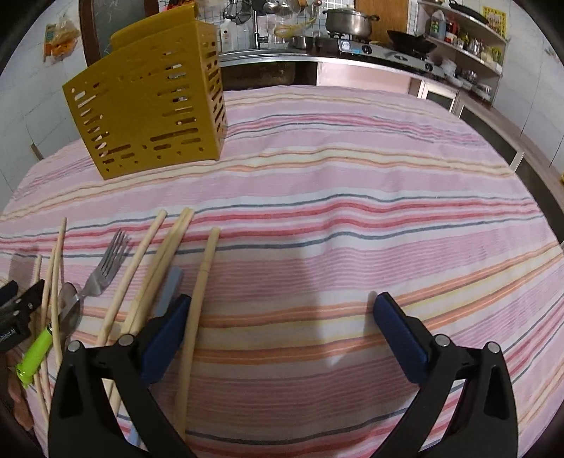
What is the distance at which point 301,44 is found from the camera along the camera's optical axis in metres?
0.912

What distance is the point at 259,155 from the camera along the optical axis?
0.587 ft

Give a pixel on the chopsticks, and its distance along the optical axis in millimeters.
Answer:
[197,310], 98 millimeters

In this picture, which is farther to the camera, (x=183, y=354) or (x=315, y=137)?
(x=315, y=137)

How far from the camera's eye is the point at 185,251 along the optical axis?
123 millimetres

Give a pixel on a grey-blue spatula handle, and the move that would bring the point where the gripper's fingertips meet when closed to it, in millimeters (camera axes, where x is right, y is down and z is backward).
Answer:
(169, 288), offset (-65, -4, 22)

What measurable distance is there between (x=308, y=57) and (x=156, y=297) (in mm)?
941

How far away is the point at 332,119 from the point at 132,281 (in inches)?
9.68

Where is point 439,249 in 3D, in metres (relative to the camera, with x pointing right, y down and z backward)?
(0.105, 0.012, -0.119)

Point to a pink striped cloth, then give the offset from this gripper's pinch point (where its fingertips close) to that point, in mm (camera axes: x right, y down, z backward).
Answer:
(352, 218), offset (43, -44, -5)

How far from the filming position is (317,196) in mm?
147

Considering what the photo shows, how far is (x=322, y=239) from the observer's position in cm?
12.7

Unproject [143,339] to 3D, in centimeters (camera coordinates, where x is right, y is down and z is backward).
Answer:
(-5.4, 4.2, -6.4)

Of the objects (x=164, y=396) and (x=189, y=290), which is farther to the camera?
(x=189, y=290)

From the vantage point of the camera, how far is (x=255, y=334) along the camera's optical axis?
0.095 metres

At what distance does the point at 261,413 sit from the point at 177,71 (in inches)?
8.65

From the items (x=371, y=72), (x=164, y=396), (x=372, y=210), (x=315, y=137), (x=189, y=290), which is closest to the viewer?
(x=164, y=396)

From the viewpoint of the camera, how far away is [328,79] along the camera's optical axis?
30.25 inches

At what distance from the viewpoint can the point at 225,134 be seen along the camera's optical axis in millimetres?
210

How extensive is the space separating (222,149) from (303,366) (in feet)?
0.614
